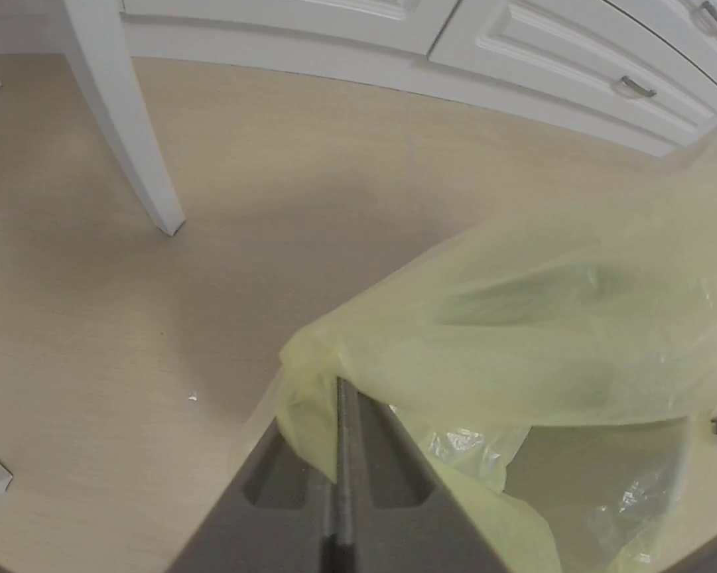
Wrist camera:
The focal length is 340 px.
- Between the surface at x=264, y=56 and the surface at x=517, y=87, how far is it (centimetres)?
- 40.9 cm
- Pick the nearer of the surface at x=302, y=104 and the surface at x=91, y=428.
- the surface at x=91, y=428
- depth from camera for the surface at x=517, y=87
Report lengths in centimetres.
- 47.2 cm
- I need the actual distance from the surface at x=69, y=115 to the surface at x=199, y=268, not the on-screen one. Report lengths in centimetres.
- 28.0 cm
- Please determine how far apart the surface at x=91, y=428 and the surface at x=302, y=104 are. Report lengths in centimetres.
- 45.9 cm
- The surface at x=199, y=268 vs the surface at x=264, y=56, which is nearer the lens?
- the surface at x=199, y=268
